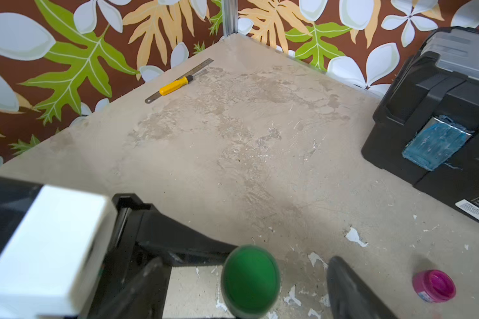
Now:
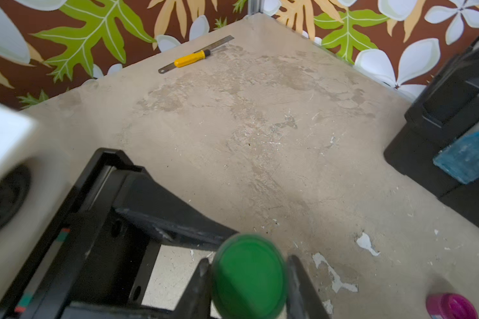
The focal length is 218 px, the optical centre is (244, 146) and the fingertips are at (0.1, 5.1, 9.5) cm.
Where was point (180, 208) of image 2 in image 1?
[187, 233]
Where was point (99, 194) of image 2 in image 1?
[122, 232]
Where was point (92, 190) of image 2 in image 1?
[116, 230]
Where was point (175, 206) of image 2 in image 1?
[183, 232]
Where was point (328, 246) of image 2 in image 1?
[321, 244]
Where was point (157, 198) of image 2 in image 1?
[169, 229]
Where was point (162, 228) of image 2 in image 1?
[175, 252]
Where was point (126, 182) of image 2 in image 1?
[143, 220]
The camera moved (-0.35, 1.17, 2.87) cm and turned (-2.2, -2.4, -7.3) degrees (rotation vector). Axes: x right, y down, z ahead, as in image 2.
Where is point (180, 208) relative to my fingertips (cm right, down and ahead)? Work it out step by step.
In image 1: (187, 233)
Lens distortion: small
With the camera's turn undone = (187, 233) rotated by (2.2, 2.4, 7.3) degrees = (188, 215)
Parallax in x = 188 - 180 = 8 px, too small to triangulate
Estimated depth ≈ 11.4 cm
Right of the camera ≈ -3.4 cm
Down from the camera ≈ 3.1 cm
Offset = (right, down, depth) - fingertips = (-3.4, 3.1, 11.4) - (0.1, 5.1, 9.5) = (-3.5, -2.0, 1.9) cm
Between the fingers? no
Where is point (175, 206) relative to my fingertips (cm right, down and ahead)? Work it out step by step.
In image 1: (183, 232)
Lens distortion: small
With the camera's turn undone = (183, 232) rotated by (2.2, 2.4, 7.3) degrees = (184, 214)
Parallax in x = 184 - 175 = 9 px, too small to triangulate
Estimated depth ≈ 11.4 cm
Right of the camera ≈ -3.6 cm
Down from the camera ≈ 2.9 cm
Offset = (right, down, depth) - fingertips = (-3.6, 2.9, 11.4) - (0.1, 5.1, 9.5) = (-3.7, -2.2, 1.9) cm
Between the fingers? no
